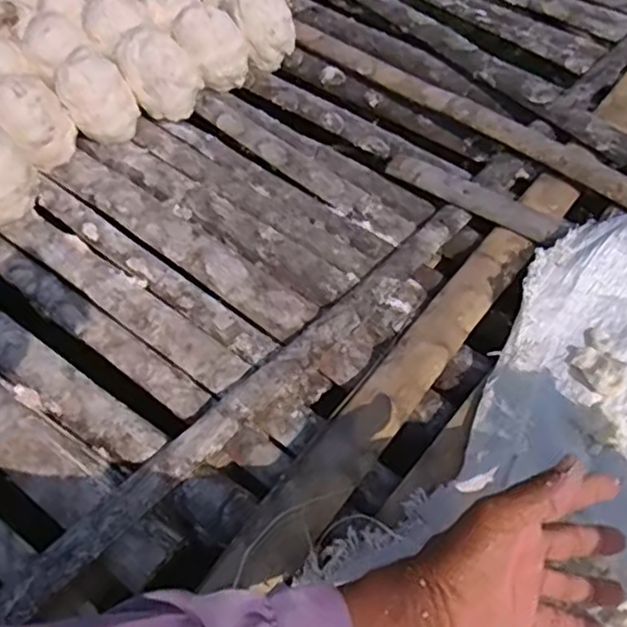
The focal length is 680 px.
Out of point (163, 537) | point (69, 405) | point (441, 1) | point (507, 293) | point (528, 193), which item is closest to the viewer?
point (163, 537)

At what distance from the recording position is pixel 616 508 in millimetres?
554

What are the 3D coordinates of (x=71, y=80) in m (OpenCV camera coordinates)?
(-0.269, -0.259, 0.743)

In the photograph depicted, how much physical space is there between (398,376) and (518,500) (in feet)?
0.79

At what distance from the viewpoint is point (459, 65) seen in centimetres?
87.2

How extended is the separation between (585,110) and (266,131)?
38.4 centimetres

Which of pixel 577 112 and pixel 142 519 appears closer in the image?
pixel 142 519

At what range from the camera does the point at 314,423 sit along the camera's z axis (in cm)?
61.5

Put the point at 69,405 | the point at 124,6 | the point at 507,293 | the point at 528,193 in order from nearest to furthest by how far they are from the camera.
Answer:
the point at 69,405
the point at 507,293
the point at 528,193
the point at 124,6

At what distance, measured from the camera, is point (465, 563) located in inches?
14.94

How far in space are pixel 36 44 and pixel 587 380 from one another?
701 millimetres

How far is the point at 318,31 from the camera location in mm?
942

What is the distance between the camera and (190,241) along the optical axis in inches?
28.86

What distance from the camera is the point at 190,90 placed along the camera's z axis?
816 mm

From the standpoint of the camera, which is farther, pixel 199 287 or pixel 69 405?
pixel 199 287

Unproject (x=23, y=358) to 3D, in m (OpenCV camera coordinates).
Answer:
(-0.272, 0.042, 0.636)

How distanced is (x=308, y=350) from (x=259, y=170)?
0.26 metres

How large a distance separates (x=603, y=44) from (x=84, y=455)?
82.4 cm

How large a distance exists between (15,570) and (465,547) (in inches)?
14.03

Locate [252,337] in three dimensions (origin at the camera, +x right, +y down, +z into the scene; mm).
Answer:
(-60, 23, 671)

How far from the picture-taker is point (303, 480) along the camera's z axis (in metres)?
0.56

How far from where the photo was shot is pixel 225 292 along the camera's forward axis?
27.37 inches

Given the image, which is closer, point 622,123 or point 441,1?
point 622,123
